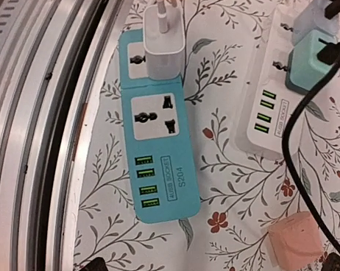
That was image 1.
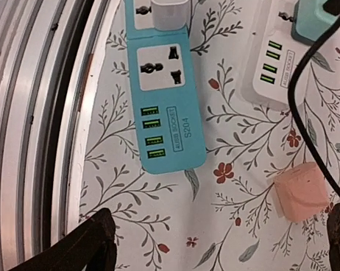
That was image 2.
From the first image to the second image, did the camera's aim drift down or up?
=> Down
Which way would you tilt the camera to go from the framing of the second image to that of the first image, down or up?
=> Up
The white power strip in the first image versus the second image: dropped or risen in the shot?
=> Dropped
